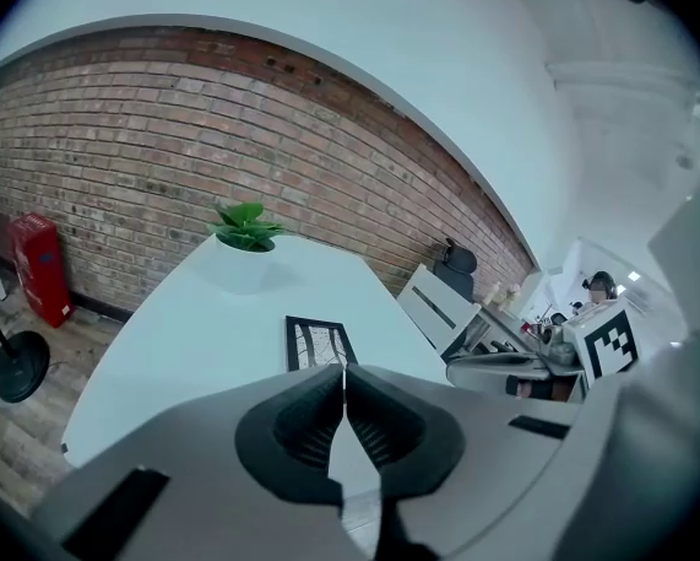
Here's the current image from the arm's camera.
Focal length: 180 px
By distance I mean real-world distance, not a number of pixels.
Q1. Distance, the spot at pixel (216, 346) to the spot at pixel (220, 354)?
A1. I get 1.3 centimetres.

Q2. which is nearer, the spot at pixel (216, 346) or the spot at pixel (297, 276)
A2. That's the spot at pixel (216, 346).

Q3. Find the depth of the spot at pixel (305, 345).
A3. Its depth is about 27.9 centimetres.

Q4. For the log: distance between the spot at pixel (281, 341) and the spot at pixel (320, 112)?
A4. That's roughly 80.2 centimetres.

Q5. Is the spot at pixel (320, 112) more remote from the camera than the spot at pixel (281, 341)?
A5. Yes.

Q6. Which one is closer up, the spot at pixel (448, 160) or the spot at pixel (220, 354)?
A6. The spot at pixel (220, 354) is the nearer one.

